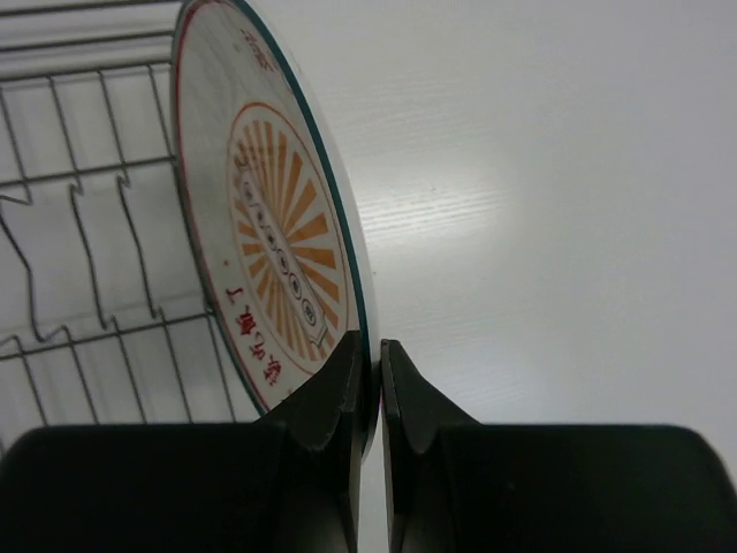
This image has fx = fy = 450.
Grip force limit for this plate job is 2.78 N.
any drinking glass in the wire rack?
No, there's no drinking glass visible in the rack.
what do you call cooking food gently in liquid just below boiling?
simmering
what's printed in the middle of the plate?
It has an orange sunburst of rays inside an oval-looking outline, with a banner across it.
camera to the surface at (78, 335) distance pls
12.5 inches.
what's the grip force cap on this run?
The grip force is capped at 2.78 N.
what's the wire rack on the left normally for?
It's normally used to hold dishes upright so they can drain and dry.
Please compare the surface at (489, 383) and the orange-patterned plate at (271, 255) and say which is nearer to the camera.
The orange-patterned plate at (271, 255).
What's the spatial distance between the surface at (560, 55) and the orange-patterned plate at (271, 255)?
12.0 inches.
